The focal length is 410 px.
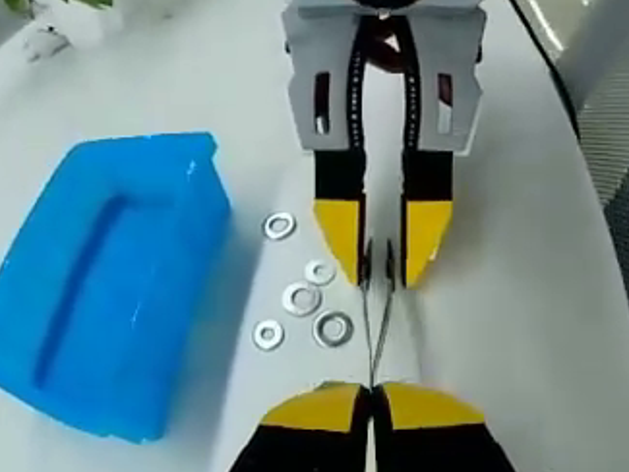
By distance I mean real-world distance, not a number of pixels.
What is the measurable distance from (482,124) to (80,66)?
53.2cm

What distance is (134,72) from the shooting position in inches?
16.41

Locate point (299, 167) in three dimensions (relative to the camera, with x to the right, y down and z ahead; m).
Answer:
(-0.011, -0.045, 0.269)

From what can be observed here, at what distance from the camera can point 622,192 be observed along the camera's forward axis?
0.261m

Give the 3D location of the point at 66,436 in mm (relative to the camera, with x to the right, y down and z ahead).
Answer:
(-143, 115, 180)

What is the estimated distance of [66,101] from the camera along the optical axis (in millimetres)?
417

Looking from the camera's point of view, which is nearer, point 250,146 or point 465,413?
point 465,413

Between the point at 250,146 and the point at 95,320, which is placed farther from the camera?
the point at 250,146

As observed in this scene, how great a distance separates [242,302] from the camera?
0.706 feet

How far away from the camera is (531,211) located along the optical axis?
21.4cm

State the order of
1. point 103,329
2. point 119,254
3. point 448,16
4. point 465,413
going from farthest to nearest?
point 119,254, point 103,329, point 448,16, point 465,413

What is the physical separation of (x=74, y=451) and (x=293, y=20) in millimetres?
244

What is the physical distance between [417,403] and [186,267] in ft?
0.474

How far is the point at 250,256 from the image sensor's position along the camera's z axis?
0.233 m

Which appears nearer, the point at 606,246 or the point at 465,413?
the point at 465,413

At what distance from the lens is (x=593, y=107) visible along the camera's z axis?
0.271m

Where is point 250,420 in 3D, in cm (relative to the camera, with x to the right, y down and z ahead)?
(-3.2, 8.6, 17.6)

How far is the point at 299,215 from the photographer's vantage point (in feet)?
0.800

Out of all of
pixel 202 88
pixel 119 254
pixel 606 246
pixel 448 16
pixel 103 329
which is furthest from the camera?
pixel 202 88

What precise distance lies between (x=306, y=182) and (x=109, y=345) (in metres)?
0.158

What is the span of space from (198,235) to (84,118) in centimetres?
27.3

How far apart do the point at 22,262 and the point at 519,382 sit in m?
0.278

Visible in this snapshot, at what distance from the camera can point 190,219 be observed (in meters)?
0.205
